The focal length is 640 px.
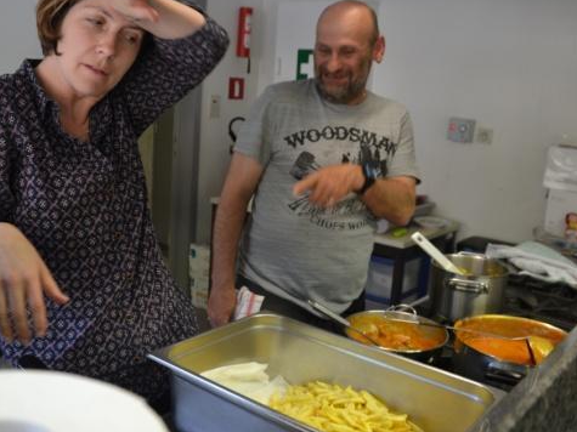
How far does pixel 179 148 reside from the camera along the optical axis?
414cm

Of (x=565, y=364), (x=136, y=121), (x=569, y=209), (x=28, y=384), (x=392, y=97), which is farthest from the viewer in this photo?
(x=392, y=97)

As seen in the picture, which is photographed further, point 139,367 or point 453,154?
point 453,154

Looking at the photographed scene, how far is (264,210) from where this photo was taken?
1.88 m

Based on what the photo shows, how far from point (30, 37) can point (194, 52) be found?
211 centimetres

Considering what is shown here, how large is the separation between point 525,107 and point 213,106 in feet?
6.20

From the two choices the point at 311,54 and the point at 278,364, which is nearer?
the point at 278,364

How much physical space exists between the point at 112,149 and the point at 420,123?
8.90ft

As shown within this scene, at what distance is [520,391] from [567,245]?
2646 mm

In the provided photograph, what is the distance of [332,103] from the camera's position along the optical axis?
1.89m

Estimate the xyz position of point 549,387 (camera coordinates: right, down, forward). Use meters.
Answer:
(0.22, 0.15, 0.55)

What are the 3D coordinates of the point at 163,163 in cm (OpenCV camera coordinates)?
(-90, -38, 463)

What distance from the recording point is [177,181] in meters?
4.16

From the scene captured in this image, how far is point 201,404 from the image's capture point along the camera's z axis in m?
0.97

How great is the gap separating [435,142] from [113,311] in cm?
280

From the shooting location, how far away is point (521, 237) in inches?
134

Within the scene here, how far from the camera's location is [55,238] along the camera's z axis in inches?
42.5

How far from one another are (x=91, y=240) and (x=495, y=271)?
1.18 metres

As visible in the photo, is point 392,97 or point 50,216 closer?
point 50,216

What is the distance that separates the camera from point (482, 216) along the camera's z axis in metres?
3.52

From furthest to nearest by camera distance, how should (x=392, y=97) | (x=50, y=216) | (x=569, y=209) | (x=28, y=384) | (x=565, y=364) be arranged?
(x=392, y=97) → (x=569, y=209) → (x=50, y=216) → (x=565, y=364) → (x=28, y=384)

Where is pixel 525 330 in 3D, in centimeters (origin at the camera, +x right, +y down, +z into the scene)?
(54, 26, 148)

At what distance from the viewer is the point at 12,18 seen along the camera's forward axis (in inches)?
117
